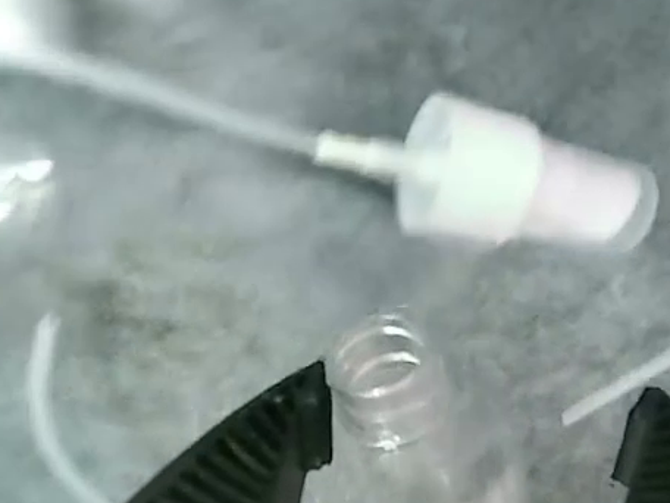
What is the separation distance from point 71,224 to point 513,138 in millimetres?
84

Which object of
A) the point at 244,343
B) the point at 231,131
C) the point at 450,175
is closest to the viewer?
the point at 450,175

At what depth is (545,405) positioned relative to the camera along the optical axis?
0.515 ft

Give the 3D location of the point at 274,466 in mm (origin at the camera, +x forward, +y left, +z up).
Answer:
(101, 9, -33)

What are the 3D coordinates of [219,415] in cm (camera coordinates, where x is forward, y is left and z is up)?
(15.7, 2.7, -3.9)

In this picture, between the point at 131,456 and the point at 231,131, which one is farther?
the point at 131,456

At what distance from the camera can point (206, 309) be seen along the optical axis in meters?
0.141

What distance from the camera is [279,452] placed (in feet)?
0.341

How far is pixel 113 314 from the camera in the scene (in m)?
0.142

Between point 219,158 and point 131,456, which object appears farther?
point 131,456

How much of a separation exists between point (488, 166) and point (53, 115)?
0.075m

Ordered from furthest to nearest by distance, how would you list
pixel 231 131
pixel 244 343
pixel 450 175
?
pixel 244 343 → pixel 231 131 → pixel 450 175

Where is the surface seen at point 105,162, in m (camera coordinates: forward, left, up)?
(0.125, 0.041, 0.016)

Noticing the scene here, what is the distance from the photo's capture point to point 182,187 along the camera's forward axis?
0.128 m

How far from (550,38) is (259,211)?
0.061m

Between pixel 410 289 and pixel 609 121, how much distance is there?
2.00 inches

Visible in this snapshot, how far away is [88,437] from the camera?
0.160 metres

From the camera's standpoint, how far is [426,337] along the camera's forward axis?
146 millimetres

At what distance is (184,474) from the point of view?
9.7cm

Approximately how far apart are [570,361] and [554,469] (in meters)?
0.038

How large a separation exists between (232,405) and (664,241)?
0.102 meters

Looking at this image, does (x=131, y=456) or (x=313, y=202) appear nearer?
(x=313, y=202)

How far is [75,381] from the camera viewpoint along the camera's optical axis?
0.152 m
